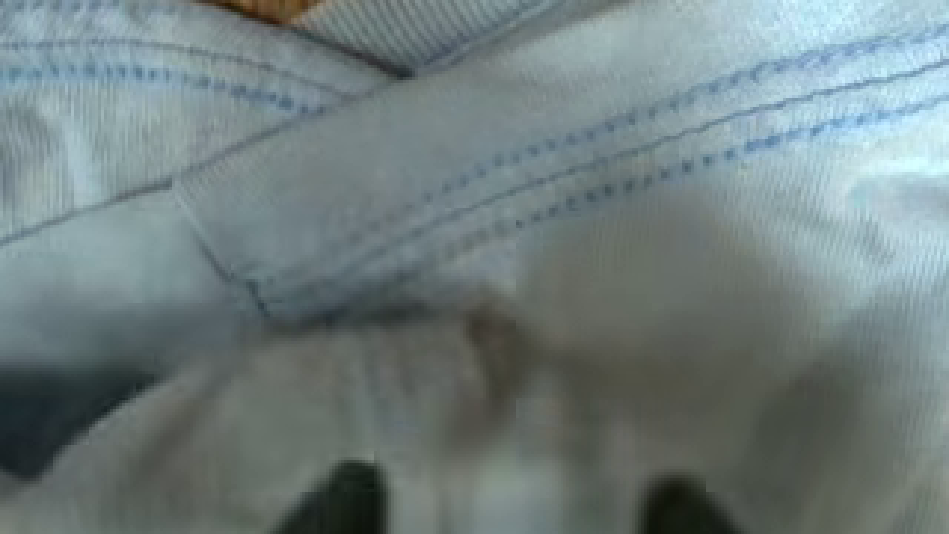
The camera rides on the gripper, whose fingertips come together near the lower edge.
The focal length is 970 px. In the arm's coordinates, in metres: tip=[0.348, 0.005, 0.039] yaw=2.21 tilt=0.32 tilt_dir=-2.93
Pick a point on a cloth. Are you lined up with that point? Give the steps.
Cloth: at (51, 259)
Going straight down, the gripper lands at: (482, 402)
Gap right in the picture: about -0.054 m
Gap up in the picture: about 0.018 m
Picture right, in the arm's axes = (cos(yaw), sin(yaw)) = (cos(2.21), sin(2.21)) = (-0.597, 0.803)
Picture up, in the arm's axes = (-sin(yaw), cos(yaw)) = (-0.803, -0.597)
Move = gap right * picture right + gap up * picture up = -0.054 * (-0.597, 0.803) + 0.018 * (-0.803, -0.597) = (0.018, -0.054) m
New position = tip + move = (0.348, 0.005) + (0.018, -0.054) = (0.366, -0.049) m
Length of the move = sqrt(0.018^2 + (-0.054)^2) = 0.057 m
Lined up (within 0.02 m)? 0.057 >= 0.02, so no
